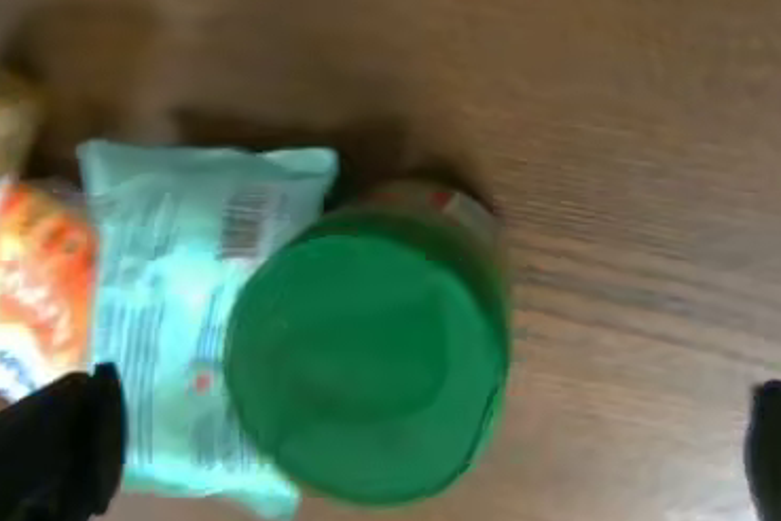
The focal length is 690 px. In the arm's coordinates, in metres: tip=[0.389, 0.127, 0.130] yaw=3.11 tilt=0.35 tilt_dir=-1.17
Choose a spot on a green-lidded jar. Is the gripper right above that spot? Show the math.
Green-lidded jar: pixel (367, 367)
Where the gripper would land: (458, 297)
Offset right in the picture ≈ -0.020 m
Offset up in the picture ≈ -0.018 m
Picture right, in the arm's axes = (cos(yaw), sin(yaw)) = (cos(3.11), sin(3.11)) = (-1.000, 0.032)
Picture up, in the arm's axes = (-sin(yaw), cos(yaw)) = (-0.032, -1.000)
Move = offset right × picture right + offset up × picture up = -0.020 × (-1.000, 0.032) + (-0.018) × (-0.032, -1.000) = (0.021, 0.017) m
Target = tip + move = (0.389, 0.127) + (0.021, 0.017) = (0.410, 0.144) m
Length of the move = √(0.021² + 0.017²) = 0.027 m
Lined up (within 0.02 m)? 0.027 ≥ 0.02, so no
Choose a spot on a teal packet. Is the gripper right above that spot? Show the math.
Teal packet: pixel (197, 208)
Where the gripper would land: (458, 297)
Offset right in the picture ≈ -0.085 m
Offset up in the picture ≈ 0.007 m
Picture right, in the arm's axes = (cos(yaw), sin(yaw)) = (cos(3.11), sin(3.11)) = (-1.000, 0.032)
Picture up, in the arm's axes = (-sin(yaw), cos(yaw)) = (-0.032, -1.000)
Move = offset right × picture right + offset up × picture up = -0.085 × (-1.000, 0.032) + 0.007 × (-0.032, -1.000) = (0.085, -0.010) m
Target = tip + move = (0.389, 0.127) + (0.085, -0.010) = (0.474, 0.117) m
Length of the move = √(0.085² + (-0.010)²) = 0.086 m
Lined up (within 0.02 m)? 0.086 ≥ 0.02, so no
